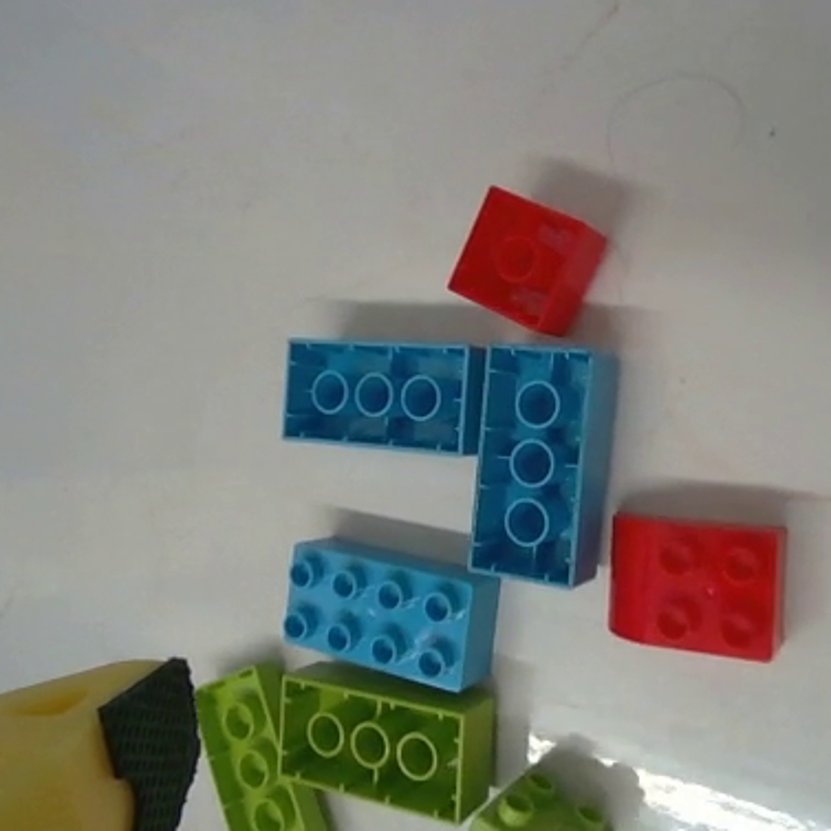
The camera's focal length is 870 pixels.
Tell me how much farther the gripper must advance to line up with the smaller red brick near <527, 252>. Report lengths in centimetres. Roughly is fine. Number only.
16
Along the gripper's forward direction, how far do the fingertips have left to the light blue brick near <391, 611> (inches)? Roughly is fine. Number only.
5
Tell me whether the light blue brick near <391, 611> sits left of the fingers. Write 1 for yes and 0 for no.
1
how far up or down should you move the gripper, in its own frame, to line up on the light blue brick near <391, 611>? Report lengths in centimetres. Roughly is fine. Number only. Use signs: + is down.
10
